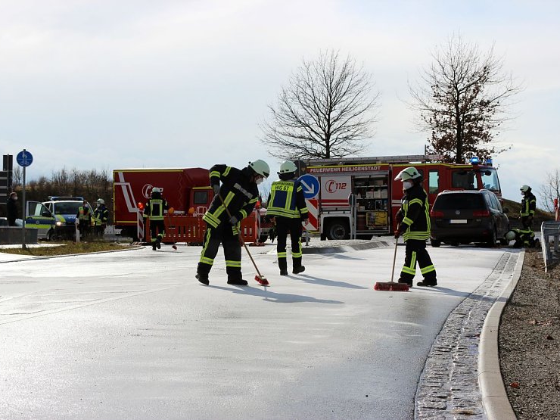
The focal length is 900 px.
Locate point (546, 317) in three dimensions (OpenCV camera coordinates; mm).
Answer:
(2763, 1113, 9352)

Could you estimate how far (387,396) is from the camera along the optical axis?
213 inches

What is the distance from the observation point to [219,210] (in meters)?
12.4

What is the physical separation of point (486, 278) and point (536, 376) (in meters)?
8.61

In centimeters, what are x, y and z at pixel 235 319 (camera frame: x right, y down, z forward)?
(-43, 105, 868)

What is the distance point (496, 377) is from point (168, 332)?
3.07 metres

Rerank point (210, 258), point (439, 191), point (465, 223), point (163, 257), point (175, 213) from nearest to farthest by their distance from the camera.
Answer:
point (210, 258), point (163, 257), point (465, 223), point (439, 191), point (175, 213)

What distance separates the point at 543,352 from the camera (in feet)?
23.2

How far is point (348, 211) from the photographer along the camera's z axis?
30.5m

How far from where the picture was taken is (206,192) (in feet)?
114

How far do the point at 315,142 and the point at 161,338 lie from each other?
41.7 metres

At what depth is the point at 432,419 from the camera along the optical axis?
4.88 metres

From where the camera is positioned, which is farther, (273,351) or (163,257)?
(163,257)

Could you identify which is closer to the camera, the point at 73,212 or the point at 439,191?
the point at 439,191

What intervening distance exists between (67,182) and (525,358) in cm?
7510

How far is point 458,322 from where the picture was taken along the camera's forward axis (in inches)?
346

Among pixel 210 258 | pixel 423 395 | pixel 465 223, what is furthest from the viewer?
pixel 465 223

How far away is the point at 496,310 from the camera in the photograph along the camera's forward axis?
373 inches

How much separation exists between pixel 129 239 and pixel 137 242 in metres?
7.10

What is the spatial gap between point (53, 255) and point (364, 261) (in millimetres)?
7309

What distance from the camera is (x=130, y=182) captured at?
36687 millimetres

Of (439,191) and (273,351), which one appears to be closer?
(273,351)

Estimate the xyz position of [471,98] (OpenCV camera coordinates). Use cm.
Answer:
(937, -547, 4409)
